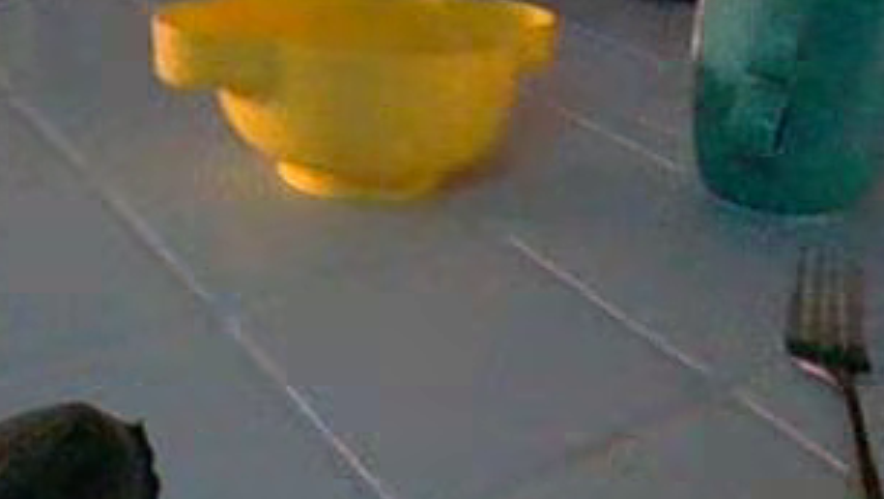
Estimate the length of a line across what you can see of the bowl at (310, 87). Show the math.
Physical size ≈ 11.1 cm
Edges: (160, 79), (516, 98)
Size in the image = √((516 − 160)² + (98 − 79)²) = 357 px
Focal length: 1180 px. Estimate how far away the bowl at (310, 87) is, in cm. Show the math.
Distance = focal length × physical size / size in the image = 1180 × 11.1 / 357 = 36.7 cm
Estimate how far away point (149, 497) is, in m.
0.101
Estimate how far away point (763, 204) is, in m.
0.403
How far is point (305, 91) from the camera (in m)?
0.352
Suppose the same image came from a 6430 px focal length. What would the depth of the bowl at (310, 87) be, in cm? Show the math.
Distance = focal length × physical size / size in the image = 6430 × 11.1 / 357 = 199.9 cm
